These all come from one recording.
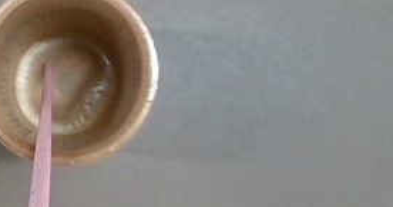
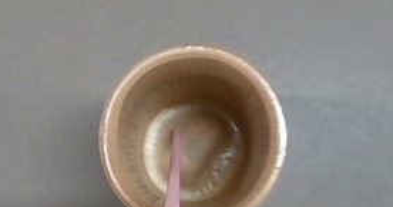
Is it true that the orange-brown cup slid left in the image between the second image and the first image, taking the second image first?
Yes.
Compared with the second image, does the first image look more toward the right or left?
Right.
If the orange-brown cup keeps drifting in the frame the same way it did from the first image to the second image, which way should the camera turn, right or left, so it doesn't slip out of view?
Right.
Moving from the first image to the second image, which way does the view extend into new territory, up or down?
Up.
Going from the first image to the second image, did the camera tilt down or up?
Up.
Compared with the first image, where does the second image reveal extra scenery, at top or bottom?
Top.
